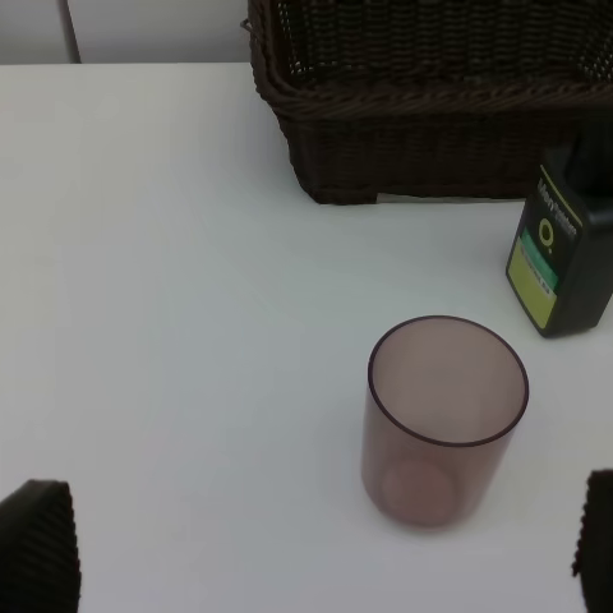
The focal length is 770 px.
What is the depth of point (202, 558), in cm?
36.8
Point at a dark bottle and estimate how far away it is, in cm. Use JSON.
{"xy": [582, 222], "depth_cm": 39.3}
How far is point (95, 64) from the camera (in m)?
0.66
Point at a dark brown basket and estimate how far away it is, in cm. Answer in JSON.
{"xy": [425, 96], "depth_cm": 45.4}
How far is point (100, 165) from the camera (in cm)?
55.9
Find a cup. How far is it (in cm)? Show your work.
Pixel: (448, 390)
Edges: (438, 525), (452, 317)
Size in pixels = sqrt((452 - 438)^2 + (525 - 317)^2) = 208 px
Physical size: about 9.9 cm
Depth = focal length * physical size / size in pixels = 770 * 9.9 / 208 = 36.6 cm
